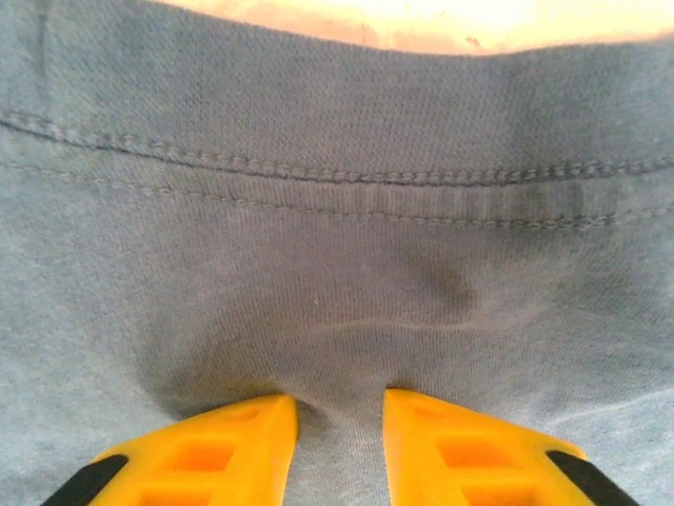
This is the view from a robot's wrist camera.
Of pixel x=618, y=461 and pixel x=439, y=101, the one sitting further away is pixel x=618, y=461.
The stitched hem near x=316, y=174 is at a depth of 0.07 m.
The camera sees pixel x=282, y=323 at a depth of 0.08 m.
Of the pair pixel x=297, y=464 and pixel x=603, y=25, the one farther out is pixel x=297, y=464.
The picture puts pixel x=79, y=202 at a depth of 0.07 m.
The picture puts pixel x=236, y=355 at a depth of 0.08 m.
